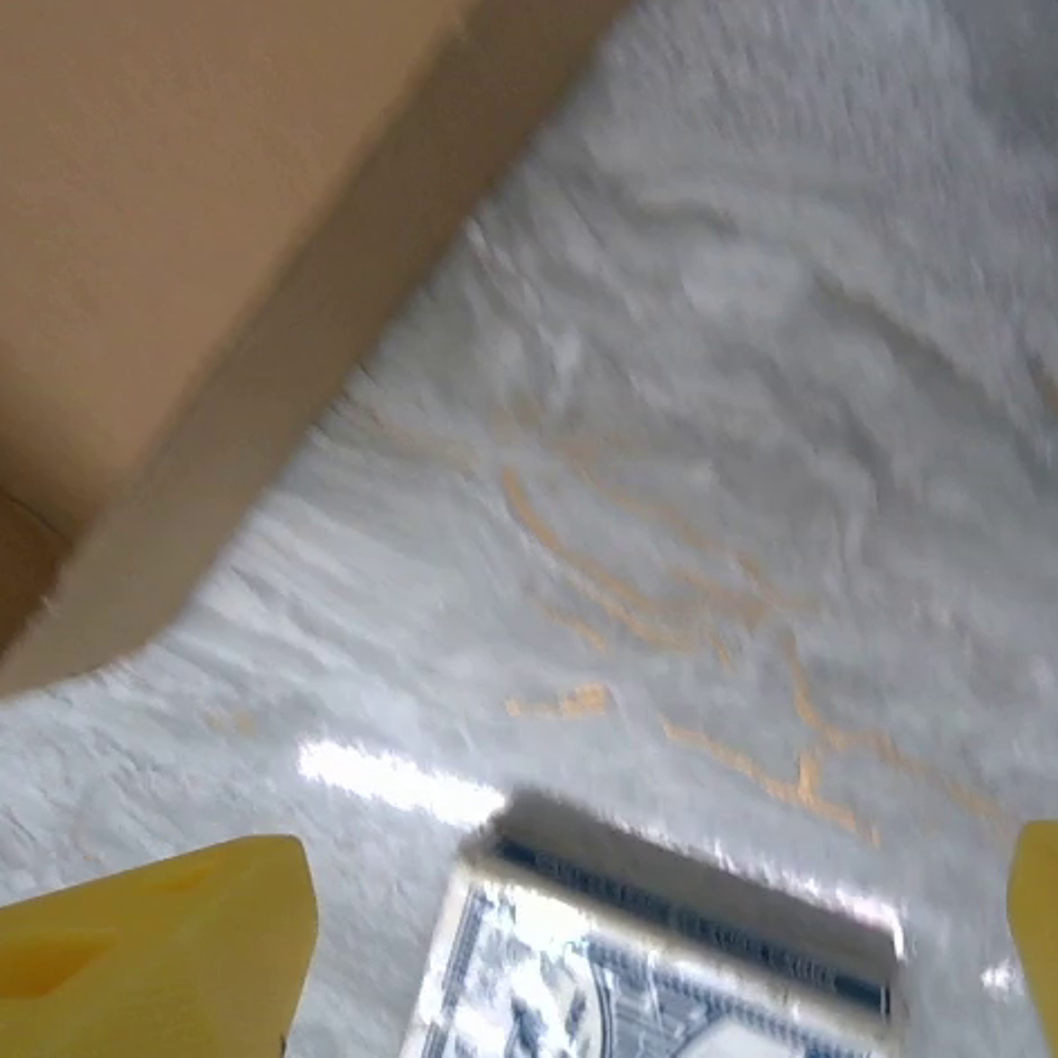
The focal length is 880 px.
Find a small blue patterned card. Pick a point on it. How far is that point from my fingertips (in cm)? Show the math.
Where the fingertips would meet: at (660, 870), depth ≈ 9.3 cm
Small blue patterned card: at (671, 976), depth ≈ 16.5 cm
Ahead = object depth - fingertip depth = 16.5 - 9.3 = 7.2 cm
Right of the fingertips ≈ 0.3 cm
Down from the fingertips ≈ 4.8 cm
Straight-line distance = √(ahead² + right² + down²) = √(7.2² + 0.3² + 4.8²) = 8.7 cm
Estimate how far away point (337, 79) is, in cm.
18.2
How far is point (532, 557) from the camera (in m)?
0.182
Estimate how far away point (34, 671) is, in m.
0.163
